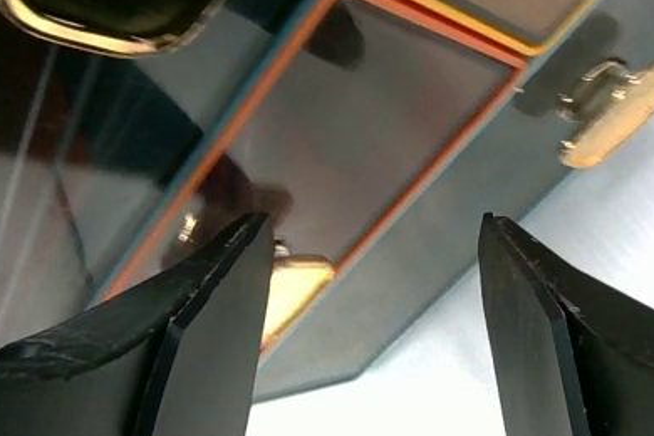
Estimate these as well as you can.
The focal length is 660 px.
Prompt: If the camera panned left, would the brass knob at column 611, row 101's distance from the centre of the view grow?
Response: yes

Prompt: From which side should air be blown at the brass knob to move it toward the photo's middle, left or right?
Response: right

